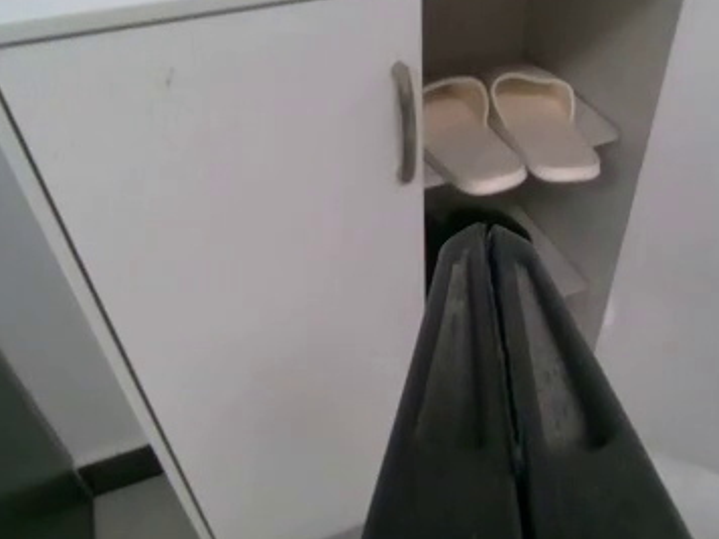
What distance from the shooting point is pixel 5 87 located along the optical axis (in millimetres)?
349

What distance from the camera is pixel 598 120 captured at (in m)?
0.637

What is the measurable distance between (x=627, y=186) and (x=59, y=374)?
0.751 meters

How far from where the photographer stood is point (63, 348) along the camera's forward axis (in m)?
0.893

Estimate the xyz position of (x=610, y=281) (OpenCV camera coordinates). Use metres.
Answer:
(0.281, 0.014, 0.709)

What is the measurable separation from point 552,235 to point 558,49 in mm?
228

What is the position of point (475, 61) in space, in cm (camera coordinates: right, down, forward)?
(13.6, -24.2, 75.9)

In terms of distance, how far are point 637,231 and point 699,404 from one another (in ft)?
0.862

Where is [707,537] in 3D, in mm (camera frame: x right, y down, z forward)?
(499, 385, 885)

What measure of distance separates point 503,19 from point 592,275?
31.2cm

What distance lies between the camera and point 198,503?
0.656 metres

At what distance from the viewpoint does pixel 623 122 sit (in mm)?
616

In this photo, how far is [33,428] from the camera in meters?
0.907

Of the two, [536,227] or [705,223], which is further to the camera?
[536,227]

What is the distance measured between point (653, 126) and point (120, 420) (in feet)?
2.652

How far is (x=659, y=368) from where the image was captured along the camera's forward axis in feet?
2.476

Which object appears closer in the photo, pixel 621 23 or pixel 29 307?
pixel 621 23

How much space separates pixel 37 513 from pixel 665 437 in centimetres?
78.5

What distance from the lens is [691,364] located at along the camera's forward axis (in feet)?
2.390

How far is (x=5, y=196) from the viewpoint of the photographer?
2.438 ft
